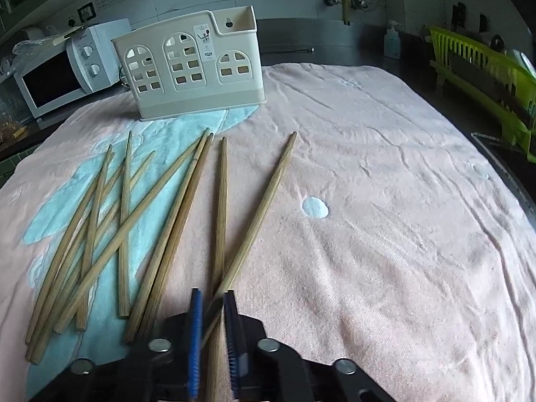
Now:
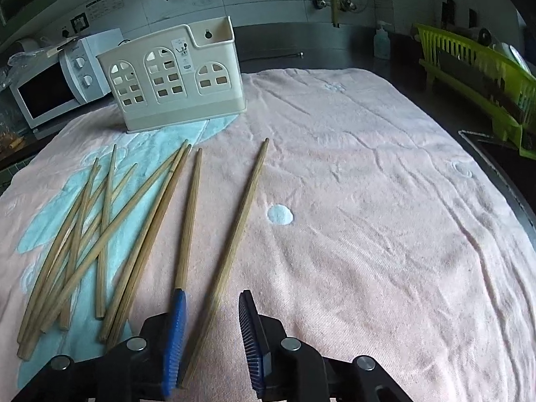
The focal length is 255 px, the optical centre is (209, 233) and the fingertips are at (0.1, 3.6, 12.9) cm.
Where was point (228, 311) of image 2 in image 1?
[270, 308]
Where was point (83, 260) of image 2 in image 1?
[101, 253]
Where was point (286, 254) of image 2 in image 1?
[327, 248]
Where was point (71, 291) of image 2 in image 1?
[88, 287]
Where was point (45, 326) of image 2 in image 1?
[60, 326]
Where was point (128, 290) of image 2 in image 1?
[156, 285]
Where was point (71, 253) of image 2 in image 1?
[86, 244]
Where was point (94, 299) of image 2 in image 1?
[115, 296]
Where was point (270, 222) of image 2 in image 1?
[306, 215]
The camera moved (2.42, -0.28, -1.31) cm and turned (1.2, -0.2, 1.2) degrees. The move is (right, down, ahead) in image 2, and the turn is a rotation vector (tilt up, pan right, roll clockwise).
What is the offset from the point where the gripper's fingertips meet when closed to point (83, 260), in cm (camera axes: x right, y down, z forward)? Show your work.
Match in image 1: (101, 253)
Lens distortion: too large to triangulate
Estimated depth ≈ 18.8 cm
Right of the camera ≈ -10.2 cm
Down from the camera ≈ 2.2 cm
From the fingertips = (right, down, depth) - fingertips = (-10.2, 2.2, 18.8) - (0.1, 3.6, 12.9) = (-10.3, -1.4, 5.9) cm
Between the fingers? no
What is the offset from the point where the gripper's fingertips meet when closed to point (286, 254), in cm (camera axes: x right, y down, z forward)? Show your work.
Match in image 1: (327, 248)
Lens distortion: too large to triangulate
Estimated depth ≈ 16.1 cm
Right of the camera ≈ 5.1 cm
Down from the camera ≈ 1.3 cm
From the fingertips = (right, down, depth) - fingertips = (5.1, 1.3, 16.1) - (0.1, 3.6, 12.9) = (5.0, -2.3, 3.2) cm
Between the fingers? no
